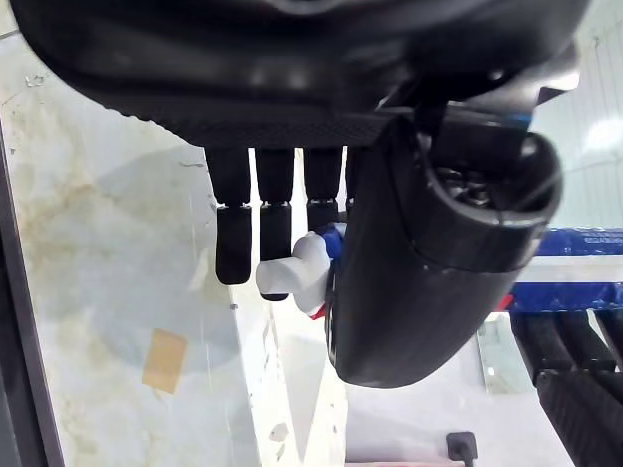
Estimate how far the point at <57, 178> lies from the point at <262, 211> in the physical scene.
approximately 6.9 inches
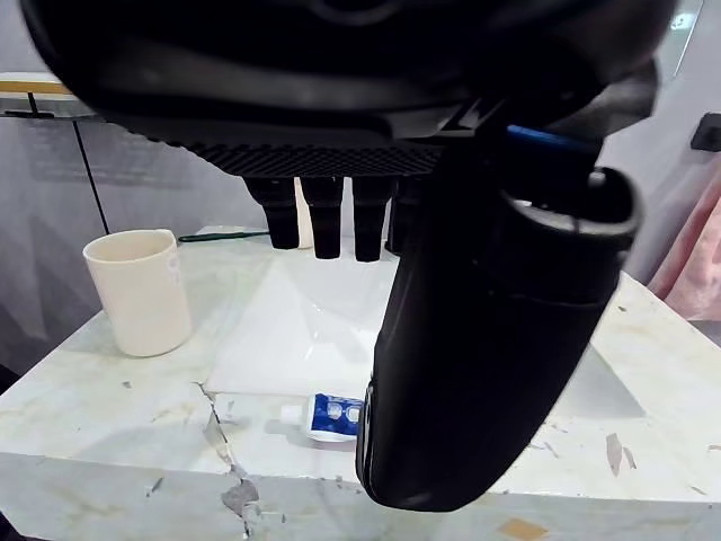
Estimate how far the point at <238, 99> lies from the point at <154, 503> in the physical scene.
approximately 14.0 inches
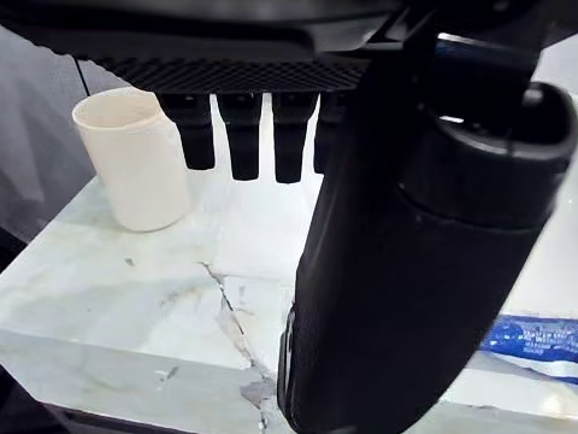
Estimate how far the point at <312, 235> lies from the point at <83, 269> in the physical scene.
approximately 12.3 inches
